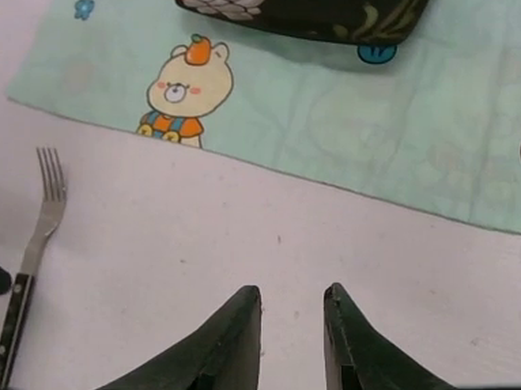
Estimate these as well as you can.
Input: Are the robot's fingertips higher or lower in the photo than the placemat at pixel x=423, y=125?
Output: lower
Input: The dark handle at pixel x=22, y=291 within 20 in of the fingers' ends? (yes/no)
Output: yes
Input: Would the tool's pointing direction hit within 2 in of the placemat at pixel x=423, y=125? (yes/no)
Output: no
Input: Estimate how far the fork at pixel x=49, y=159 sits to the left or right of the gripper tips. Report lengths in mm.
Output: left: 207 mm
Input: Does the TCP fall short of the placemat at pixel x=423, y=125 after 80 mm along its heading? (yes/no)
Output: yes
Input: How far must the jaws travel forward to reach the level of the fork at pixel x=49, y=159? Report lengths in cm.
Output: approx. 24.5 cm
